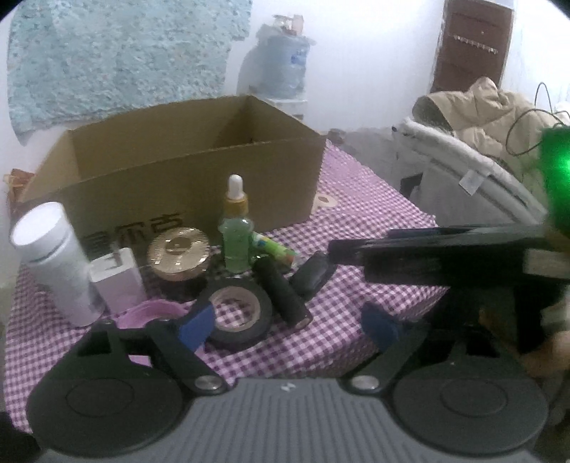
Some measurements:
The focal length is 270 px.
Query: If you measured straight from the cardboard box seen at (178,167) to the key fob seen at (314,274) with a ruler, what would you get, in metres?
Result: From the cardboard box seen at (178,167) to the key fob seen at (314,274) it is 0.173 metres.
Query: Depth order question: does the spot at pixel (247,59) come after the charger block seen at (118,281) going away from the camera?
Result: yes
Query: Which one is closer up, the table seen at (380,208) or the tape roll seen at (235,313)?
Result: For the table seen at (380,208) versus the tape roll seen at (235,313), closer to the camera is the tape roll.
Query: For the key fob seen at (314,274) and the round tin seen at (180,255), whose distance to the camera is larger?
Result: Of the key fob seen at (314,274) and the round tin seen at (180,255), the more distant from the viewpoint is the key fob.
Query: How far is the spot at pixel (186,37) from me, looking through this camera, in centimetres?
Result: From the viewpoint of this photo, the spot at pixel (186,37) is 103.8 centimetres away.
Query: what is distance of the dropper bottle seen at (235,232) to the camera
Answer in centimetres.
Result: Seen from the camera, the dropper bottle seen at (235,232) lies at a depth of 25.0 centimetres.
